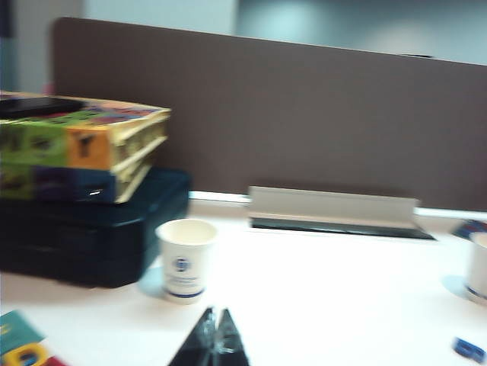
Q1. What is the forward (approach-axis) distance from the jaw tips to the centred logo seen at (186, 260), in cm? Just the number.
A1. 23.9

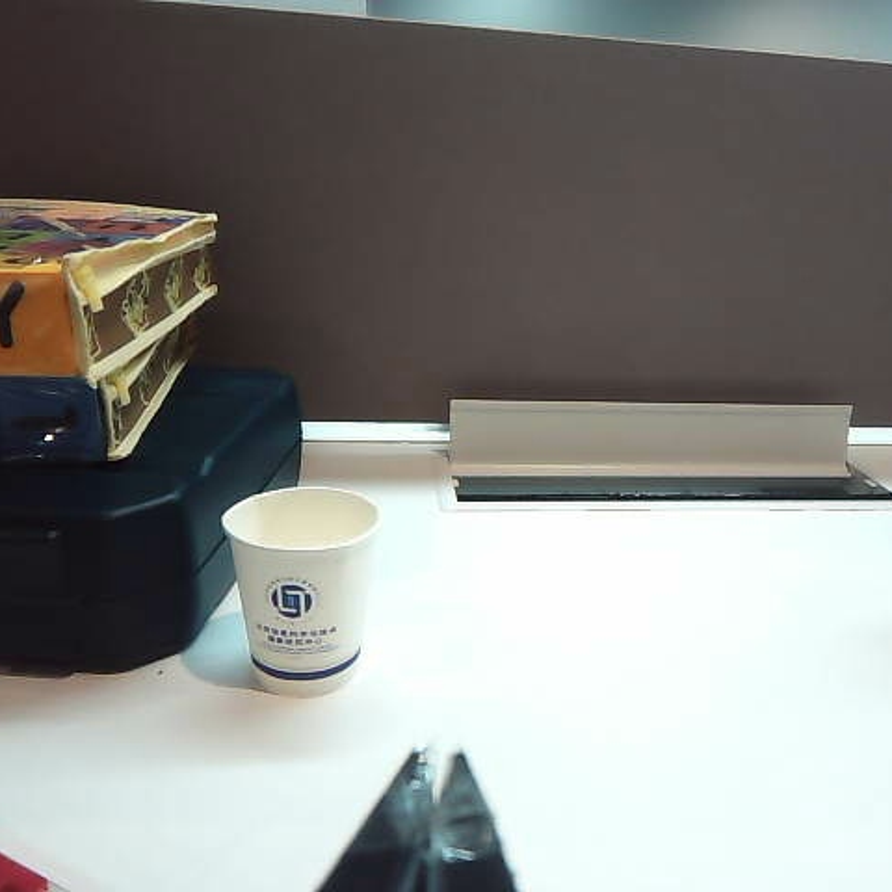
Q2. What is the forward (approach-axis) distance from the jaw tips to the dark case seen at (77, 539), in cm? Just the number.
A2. 26.1

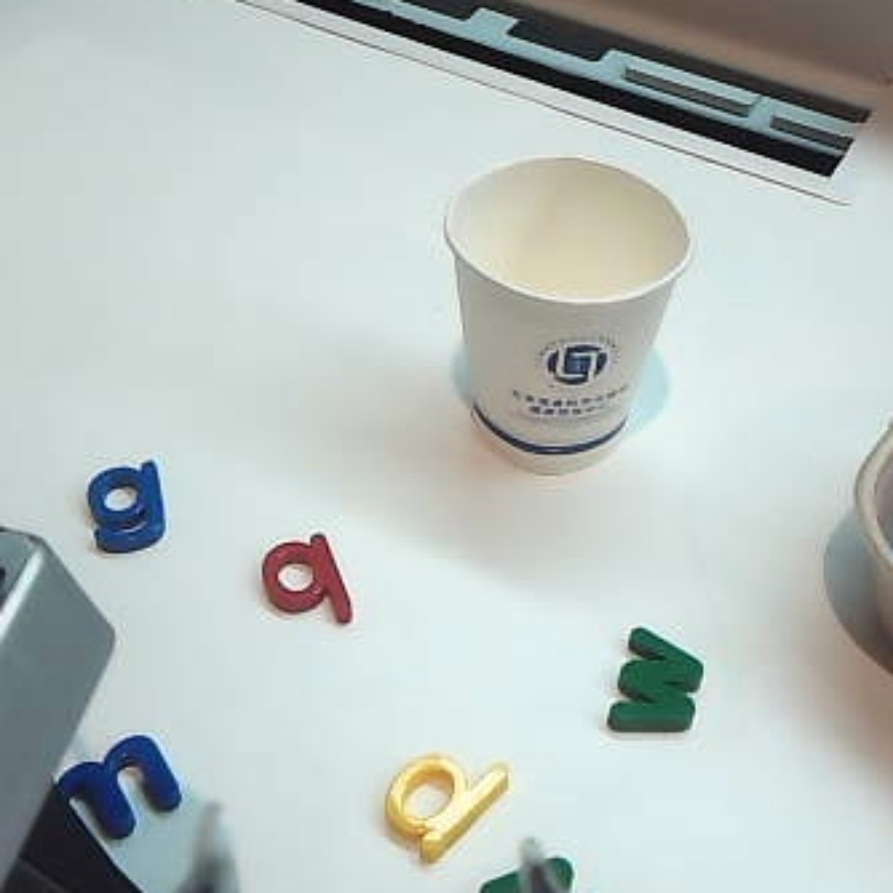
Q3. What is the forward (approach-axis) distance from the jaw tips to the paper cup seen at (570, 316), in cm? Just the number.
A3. 24.9

